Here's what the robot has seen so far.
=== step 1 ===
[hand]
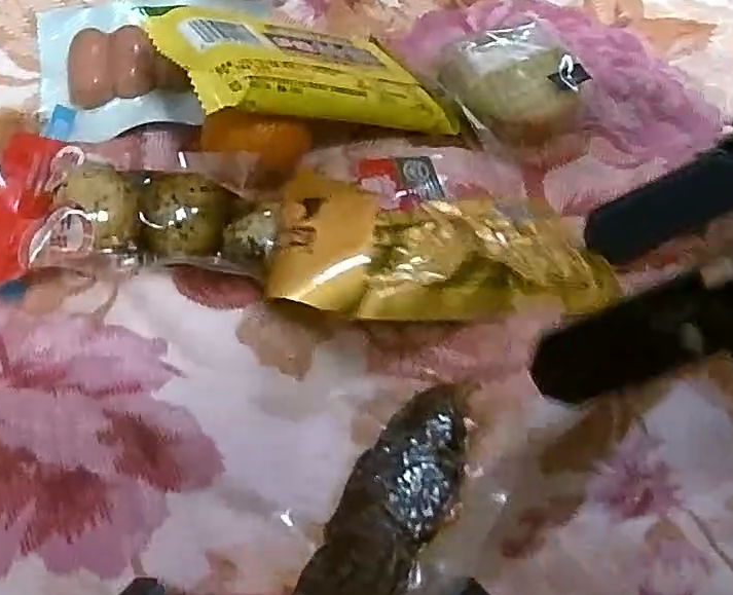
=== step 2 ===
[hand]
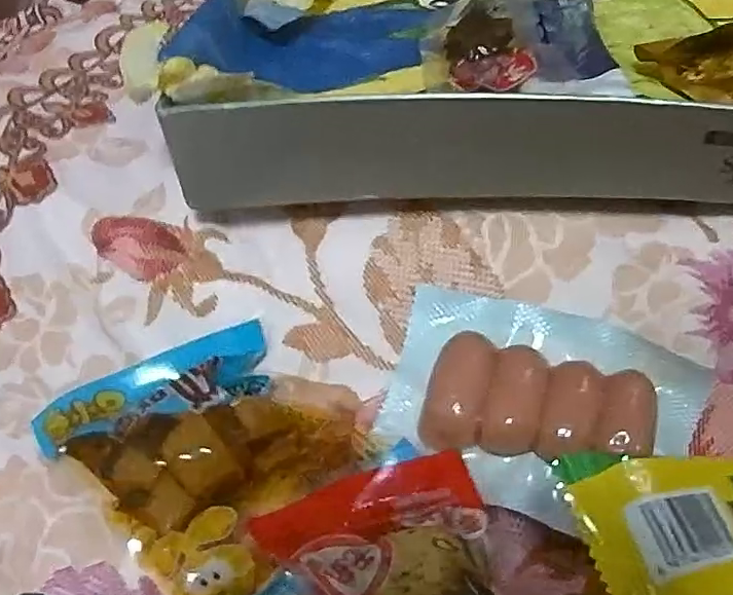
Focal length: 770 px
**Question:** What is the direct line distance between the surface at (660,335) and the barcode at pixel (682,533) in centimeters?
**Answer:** 8.7 cm

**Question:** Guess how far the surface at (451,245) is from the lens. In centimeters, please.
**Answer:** 23.1 cm

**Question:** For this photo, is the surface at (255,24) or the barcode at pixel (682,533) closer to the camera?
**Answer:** the barcode at pixel (682,533)

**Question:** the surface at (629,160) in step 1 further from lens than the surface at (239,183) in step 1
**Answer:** yes

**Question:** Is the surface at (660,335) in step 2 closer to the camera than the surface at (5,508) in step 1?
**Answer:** no

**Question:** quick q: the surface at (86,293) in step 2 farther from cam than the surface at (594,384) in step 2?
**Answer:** yes

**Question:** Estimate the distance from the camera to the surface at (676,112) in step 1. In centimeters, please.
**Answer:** 29.8 cm

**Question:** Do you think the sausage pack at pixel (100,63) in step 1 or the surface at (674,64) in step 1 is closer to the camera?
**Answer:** the sausage pack at pixel (100,63) in step 1

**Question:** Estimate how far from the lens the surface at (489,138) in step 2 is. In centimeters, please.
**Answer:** 21.0 cm

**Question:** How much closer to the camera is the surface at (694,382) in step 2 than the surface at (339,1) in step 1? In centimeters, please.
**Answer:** 10.2 cm

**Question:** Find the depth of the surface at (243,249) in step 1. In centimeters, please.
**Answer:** 21.8 cm

